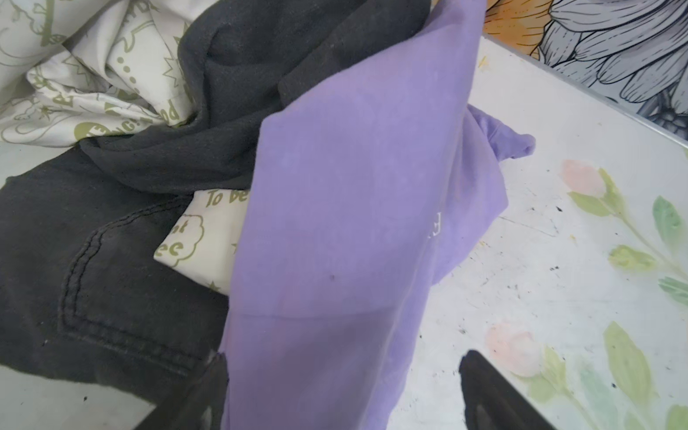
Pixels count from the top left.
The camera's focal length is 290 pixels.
**Question:** Along the viewing direction, how far away is the cloth seen at (x=345, y=222) (inches)? A rough figure will do. Return JSON.
**Answer:** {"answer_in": 5}

**Question:** Along the viewing direction, how far away is the spot at (x=482, y=7) (inches)? A rough figure will do. Return JSON.
**Answer:** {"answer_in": 6}

**Question:** Along the viewing direction, how far away is the spot at (x=331, y=391) (inches)? A rough figure will do. Return JSON.
**Answer:** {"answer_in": 5}

**Question:** Along the viewing direction, how far away is the spot at (x=543, y=95) (inches)? A rough figure will do. Return JSON.
**Answer:** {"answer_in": 14}

